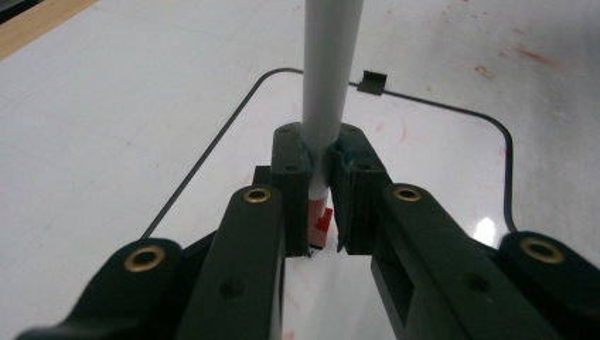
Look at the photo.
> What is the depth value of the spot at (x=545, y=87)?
207mm
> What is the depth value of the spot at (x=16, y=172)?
177mm
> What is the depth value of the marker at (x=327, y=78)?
76mm
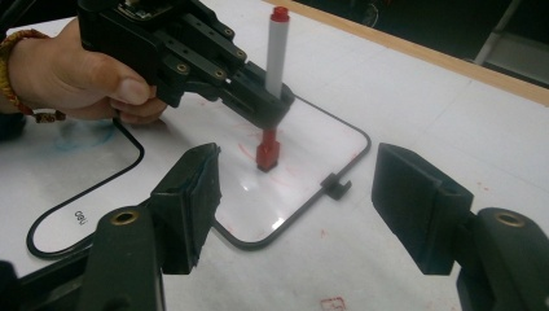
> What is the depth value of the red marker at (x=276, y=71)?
169mm
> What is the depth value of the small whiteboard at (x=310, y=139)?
256mm
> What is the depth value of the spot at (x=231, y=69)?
191mm
